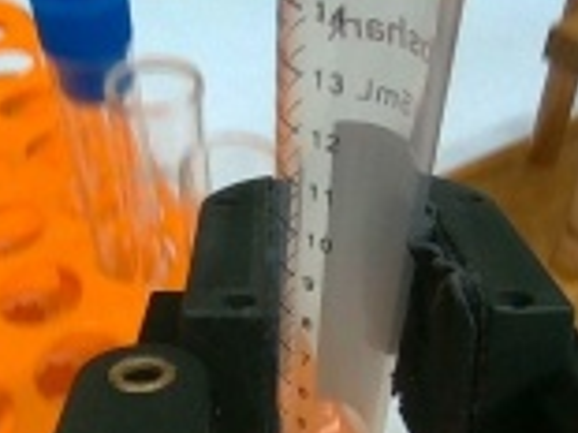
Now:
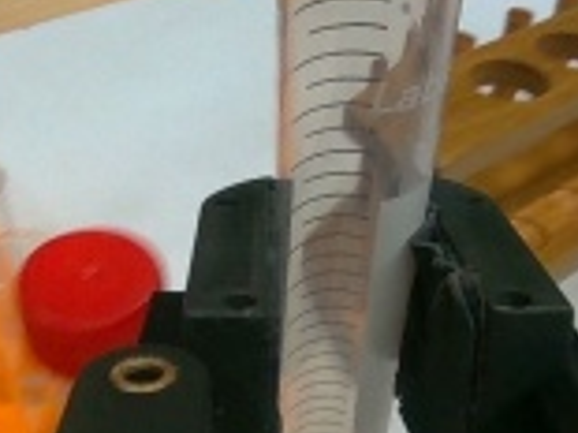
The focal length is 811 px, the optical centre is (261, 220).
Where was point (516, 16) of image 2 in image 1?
out of view
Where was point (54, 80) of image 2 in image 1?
[166, 15]
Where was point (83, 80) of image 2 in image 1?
[198, 16]
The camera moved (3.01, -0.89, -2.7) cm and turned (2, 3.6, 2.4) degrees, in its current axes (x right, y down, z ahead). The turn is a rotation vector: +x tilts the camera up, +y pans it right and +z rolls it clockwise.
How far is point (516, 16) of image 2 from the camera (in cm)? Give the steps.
Same point in image 1: out of view, so can't triangulate
Estimated depth ≈ 28.1 cm
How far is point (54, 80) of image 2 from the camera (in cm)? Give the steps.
Same point in image 1: (166, 15)
Lens distortion: small
Corrected for the turn = (166, 15) rotated by (-2, -3.6, -2.4) degrees = (107, 48)
Disparity in x = 107 - 54 = 53 px
Pixels from centre = 107 - 261 = -154 px
Depth = (focal length · move right - pixels from centre · move ahead) / disparity = (811 · 3.01 - (-154) · (-2.7)) / 53 = (2441.11 - 415.8) / 53 = 2025.31 / 53 = 38.2 cm
